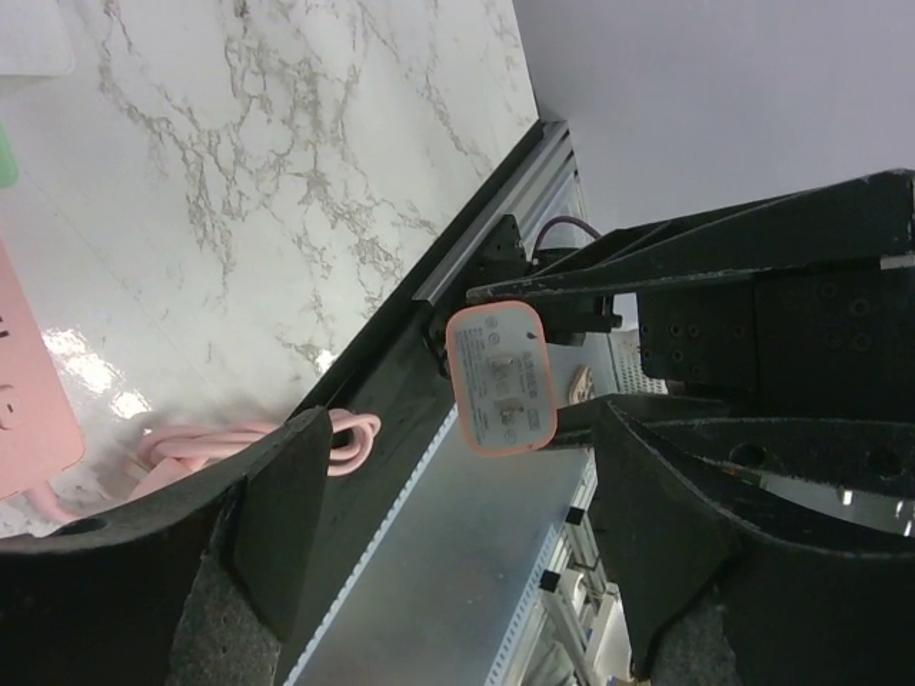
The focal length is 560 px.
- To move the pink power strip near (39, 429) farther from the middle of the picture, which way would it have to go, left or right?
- left
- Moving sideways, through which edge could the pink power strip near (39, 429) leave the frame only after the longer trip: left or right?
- right
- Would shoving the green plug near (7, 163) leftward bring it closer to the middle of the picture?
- no
